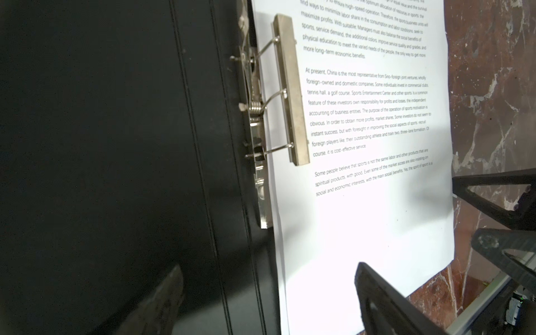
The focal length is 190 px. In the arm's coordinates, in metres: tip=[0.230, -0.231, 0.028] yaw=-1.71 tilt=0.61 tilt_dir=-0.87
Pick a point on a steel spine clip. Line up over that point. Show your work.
Steel spine clip: pixel (283, 41)
Going straight down, the gripper lands at: (252, 258)
Error right in the image: about 0.011 m
Error up in the image: about 0.111 m
Image right, in the arm's axes = (cos(yaw), sin(yaw)) = (cos(-1.71), sin(-1.71)) = (-0.139, -0.990)
Image up, in the arm's axes = (-sin(yaw), cos(yaw)) = (0.990, -0.139)
Move = error right * image right + error up * image up = 0.011 * (-0.139, -0.990) + 0.111 * (0.990, -0.139) = (0.108, -0.026) m
Goal = tip + move = (0.230, -0.231) + (0.108, -0.026) = (0.338, -0.257) m
Length of the move = sqrt(0.108^2 + (-0.026)^2) = 0.111 m
Already lined up (within 0.02 m)? 0.111 >= 0.02, so no
